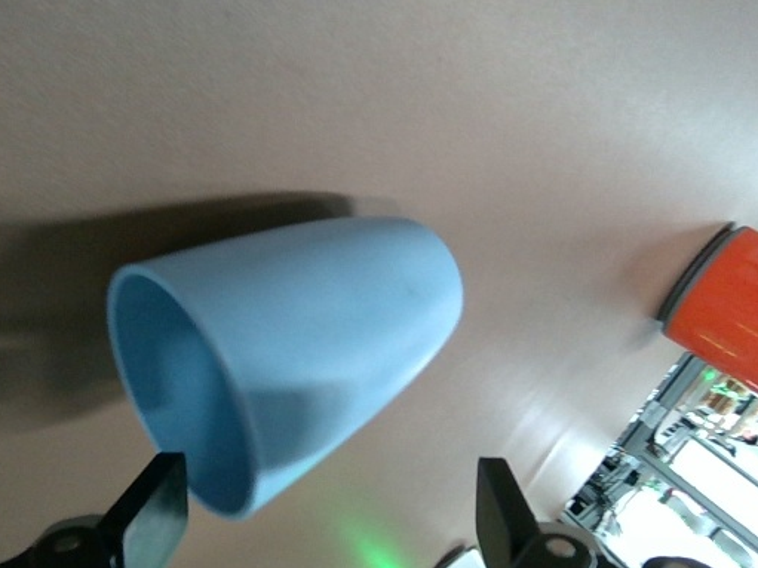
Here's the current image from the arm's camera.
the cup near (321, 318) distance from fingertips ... 5.3 cm
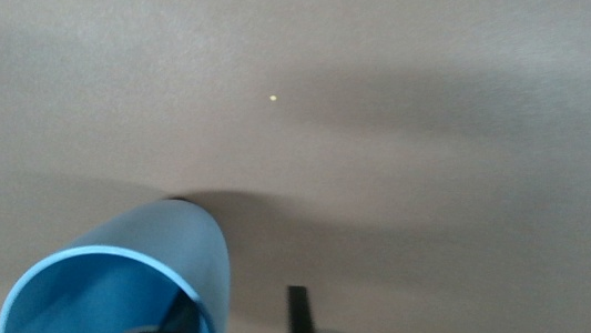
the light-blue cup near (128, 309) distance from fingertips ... 8.6 cm
